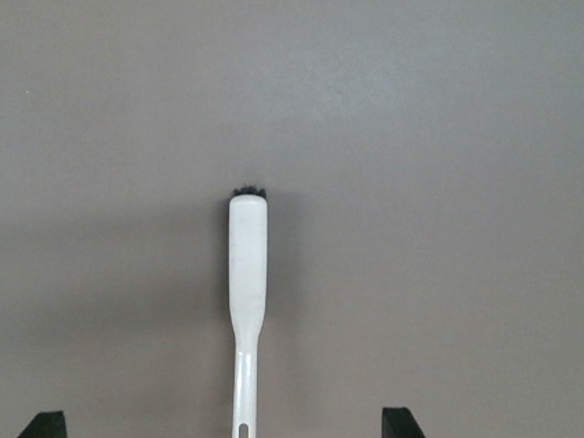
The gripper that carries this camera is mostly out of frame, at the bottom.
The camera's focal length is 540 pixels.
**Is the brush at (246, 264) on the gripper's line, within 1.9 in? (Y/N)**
Y.

